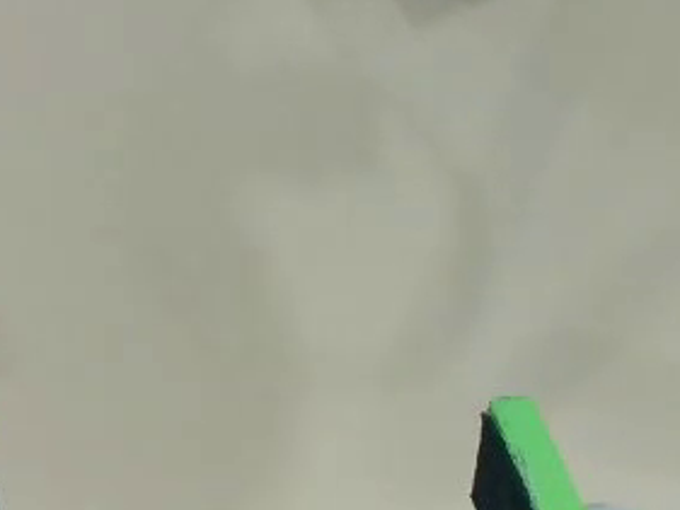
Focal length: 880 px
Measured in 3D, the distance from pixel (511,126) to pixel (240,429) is 12.3 centimeters.
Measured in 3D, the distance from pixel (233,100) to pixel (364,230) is 5.4 centimeters.
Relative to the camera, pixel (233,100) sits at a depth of 24.7 centimeters.
